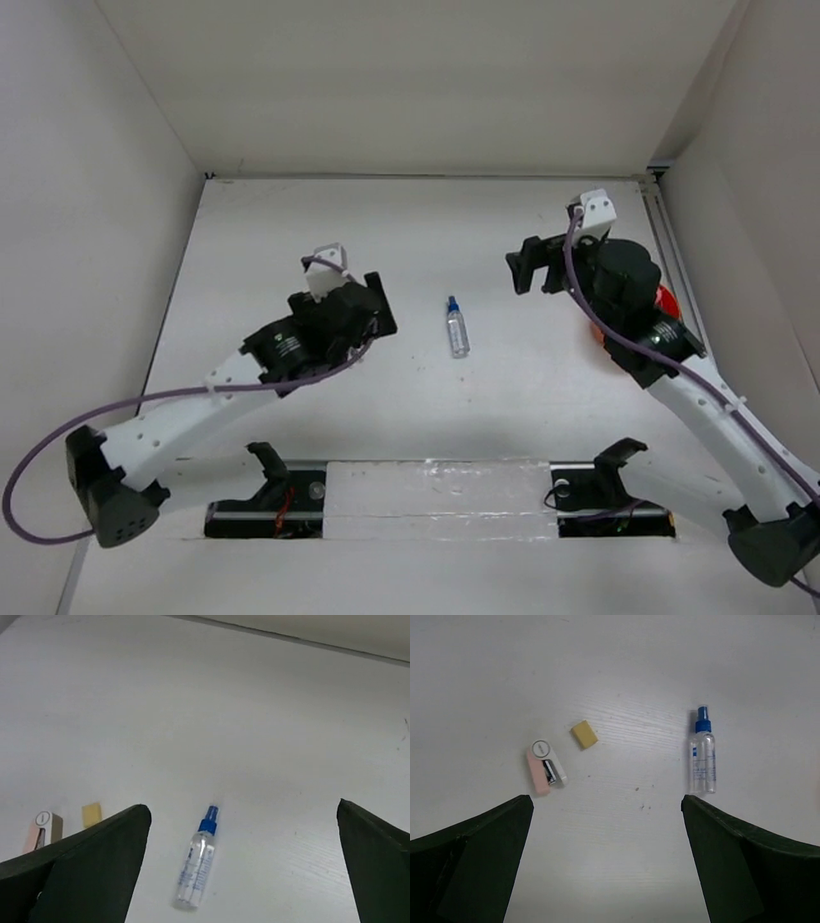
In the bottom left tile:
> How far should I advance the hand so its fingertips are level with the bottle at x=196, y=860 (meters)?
Roughly 0.103 meters ahead of the tips.
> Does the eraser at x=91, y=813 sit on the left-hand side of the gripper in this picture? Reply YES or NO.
YES
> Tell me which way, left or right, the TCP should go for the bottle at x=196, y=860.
It's left for the bottle at x=196, y=860.
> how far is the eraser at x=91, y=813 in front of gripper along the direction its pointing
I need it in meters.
0.169 meters or so.
